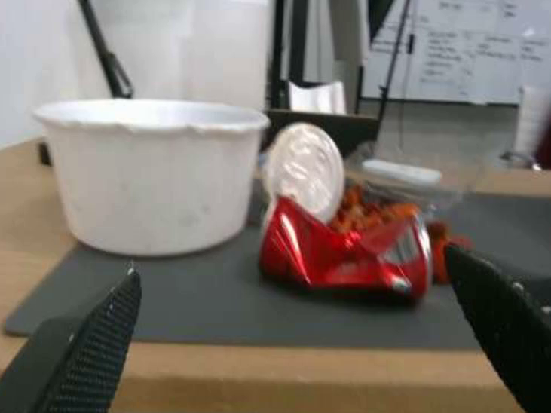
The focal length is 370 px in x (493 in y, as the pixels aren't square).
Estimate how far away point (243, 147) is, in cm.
33.3
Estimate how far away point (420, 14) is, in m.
2.399
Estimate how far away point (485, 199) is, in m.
0.588
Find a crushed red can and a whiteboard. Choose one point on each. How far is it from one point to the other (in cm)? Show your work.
Crushed red can: pixel (384, 258), depth ≈ 27.3 cm
Whiteboard: pixel (489, 22), depth ≈ 241.2 cm
Gap across the image ≈ 179.6 cm
Depth gap = 241.2 − 27.3 = 213.9 cm
Total distance = √(gap across the image² + depth gap²) = √(179.6² + 213.9²) = 279.3 cm
